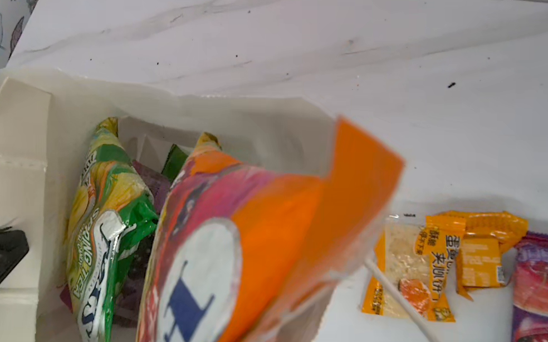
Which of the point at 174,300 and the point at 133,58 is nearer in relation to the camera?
the point at 174,300

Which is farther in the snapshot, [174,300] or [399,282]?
[399,282]

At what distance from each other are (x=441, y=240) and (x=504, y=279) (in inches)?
2.19

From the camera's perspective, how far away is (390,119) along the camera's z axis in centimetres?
47.7

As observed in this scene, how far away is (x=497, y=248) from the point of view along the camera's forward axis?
1.332 feet

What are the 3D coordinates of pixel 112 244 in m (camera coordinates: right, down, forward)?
(-0.096, 0.042, 0.207)

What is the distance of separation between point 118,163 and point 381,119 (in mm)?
326

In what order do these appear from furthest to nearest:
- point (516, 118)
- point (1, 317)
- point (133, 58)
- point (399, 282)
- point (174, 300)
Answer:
point (133, 58) > point (516, 118) > point (399, 282) > point (1, 317) > point (174, 300)

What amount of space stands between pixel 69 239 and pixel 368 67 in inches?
15.45

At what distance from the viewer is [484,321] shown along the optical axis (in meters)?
0.405

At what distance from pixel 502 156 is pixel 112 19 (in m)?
0.519

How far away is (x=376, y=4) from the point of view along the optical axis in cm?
52.8

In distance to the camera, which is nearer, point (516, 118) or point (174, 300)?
point (174, 300)

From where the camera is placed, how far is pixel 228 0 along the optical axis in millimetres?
549

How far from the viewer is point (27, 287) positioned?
185 millimetres

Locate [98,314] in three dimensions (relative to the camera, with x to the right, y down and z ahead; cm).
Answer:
(-10.5, 8.2, 20.4)

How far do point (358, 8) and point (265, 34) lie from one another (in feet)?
0.370

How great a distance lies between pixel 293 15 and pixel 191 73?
0.147 m

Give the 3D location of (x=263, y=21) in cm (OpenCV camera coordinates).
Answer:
(-2.1, -18.5, 53.2)

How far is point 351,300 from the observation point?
0.411m

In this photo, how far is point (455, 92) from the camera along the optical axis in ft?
1.588

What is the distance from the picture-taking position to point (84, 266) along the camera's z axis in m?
0.213

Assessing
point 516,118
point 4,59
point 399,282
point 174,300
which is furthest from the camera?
point 4,59
